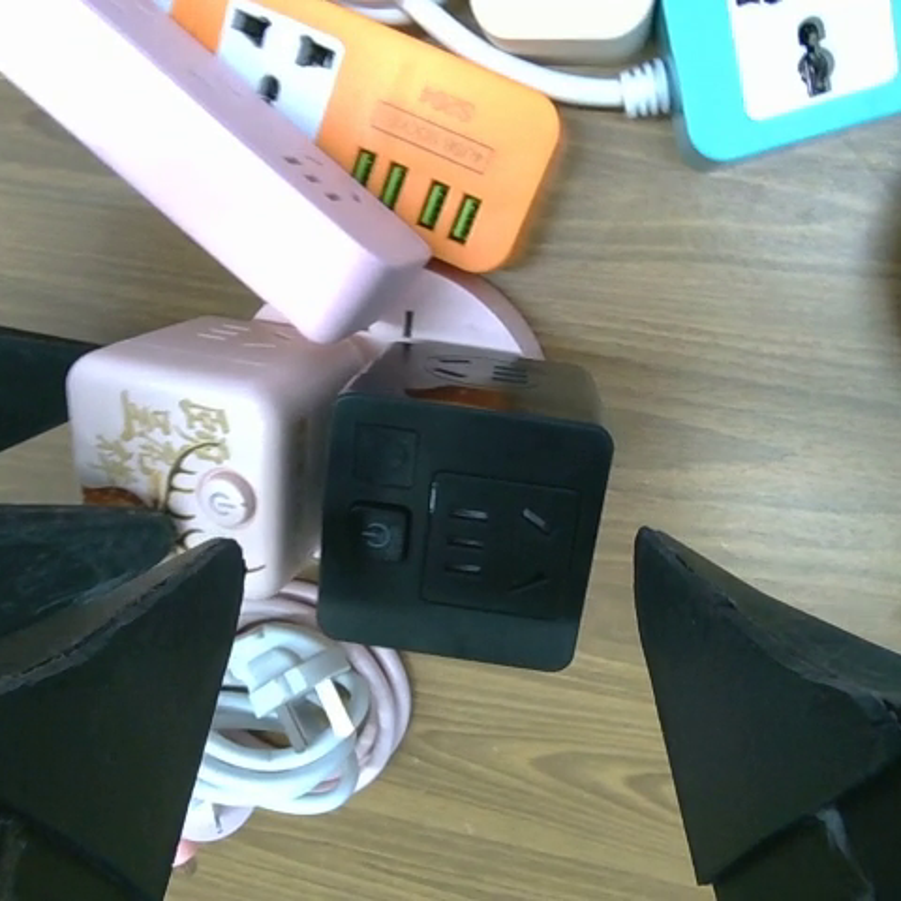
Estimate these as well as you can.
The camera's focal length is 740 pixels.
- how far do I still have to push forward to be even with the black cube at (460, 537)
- 0.2 inches
